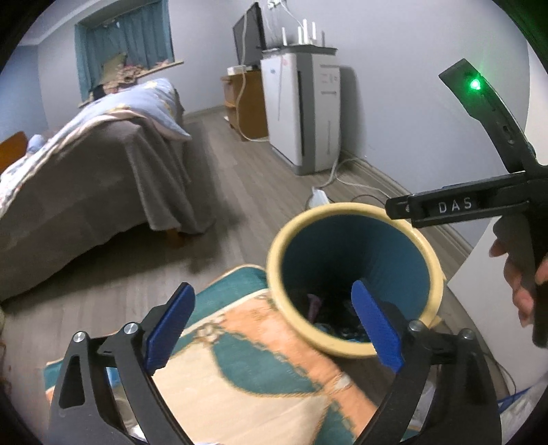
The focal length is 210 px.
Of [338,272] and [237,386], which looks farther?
[338,272]

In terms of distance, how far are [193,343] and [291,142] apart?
884 mm

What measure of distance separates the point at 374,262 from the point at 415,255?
11.1 cm

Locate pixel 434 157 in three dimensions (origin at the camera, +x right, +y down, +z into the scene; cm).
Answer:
(53.0, -22.8, 52.2)

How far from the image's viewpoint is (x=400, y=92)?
0.534 meters

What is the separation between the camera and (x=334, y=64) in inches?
26.04

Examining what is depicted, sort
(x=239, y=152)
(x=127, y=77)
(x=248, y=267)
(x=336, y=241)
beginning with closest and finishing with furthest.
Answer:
(x=248, y=267) < (x=336, y=241) < (x=239, y=152) < (x=127, y=77)

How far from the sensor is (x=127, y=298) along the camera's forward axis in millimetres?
533

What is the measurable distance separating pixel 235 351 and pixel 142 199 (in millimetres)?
452

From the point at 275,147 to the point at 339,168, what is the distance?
377mm

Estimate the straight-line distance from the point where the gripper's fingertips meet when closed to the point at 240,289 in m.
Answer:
0.163

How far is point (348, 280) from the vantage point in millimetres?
449

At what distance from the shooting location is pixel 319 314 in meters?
0.452

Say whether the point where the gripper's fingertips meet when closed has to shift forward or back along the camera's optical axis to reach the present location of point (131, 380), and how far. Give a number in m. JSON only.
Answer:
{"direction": "back", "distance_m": 0.089}

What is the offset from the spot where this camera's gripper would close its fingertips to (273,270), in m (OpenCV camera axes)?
(-0.001, 0.022, 0.139)

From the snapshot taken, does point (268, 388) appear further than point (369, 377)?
No

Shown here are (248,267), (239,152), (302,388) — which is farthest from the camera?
(239,152)

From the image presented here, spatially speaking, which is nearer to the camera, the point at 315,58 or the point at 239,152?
the point at 315,58

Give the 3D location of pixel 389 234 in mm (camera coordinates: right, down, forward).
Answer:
(207, 15, 338)

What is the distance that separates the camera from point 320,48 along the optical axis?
60.7cm

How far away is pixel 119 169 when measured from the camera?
448 mm

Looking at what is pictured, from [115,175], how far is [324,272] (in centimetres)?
60.0

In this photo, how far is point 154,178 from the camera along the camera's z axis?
50.2 centimetres

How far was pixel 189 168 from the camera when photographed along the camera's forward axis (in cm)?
116.8

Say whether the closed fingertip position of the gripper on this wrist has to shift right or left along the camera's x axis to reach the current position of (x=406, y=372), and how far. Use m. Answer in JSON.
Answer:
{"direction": "right", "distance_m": 0.043}

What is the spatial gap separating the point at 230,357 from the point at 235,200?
0.712m

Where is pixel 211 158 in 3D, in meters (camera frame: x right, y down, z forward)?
(-0.395, -0.430, 1.242)
